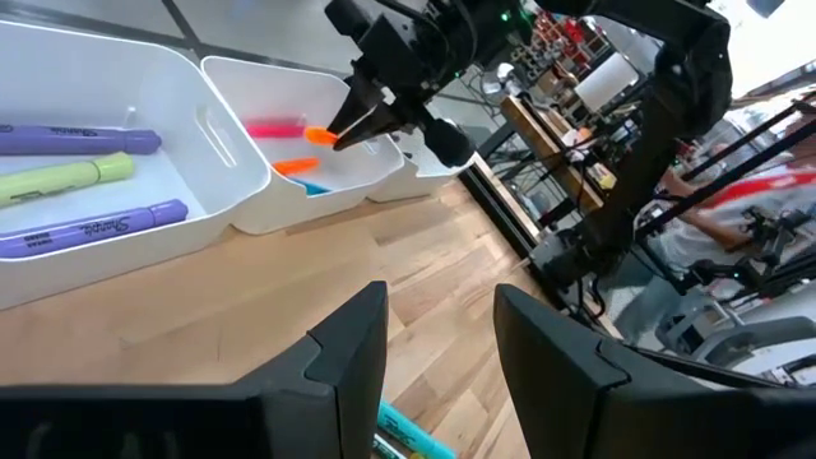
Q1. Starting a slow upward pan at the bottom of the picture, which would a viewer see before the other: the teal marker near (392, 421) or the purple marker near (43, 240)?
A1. The teal marker

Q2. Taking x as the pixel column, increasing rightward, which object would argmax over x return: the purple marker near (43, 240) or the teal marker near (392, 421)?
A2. The teal marker

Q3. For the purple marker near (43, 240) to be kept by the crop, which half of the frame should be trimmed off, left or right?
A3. Right

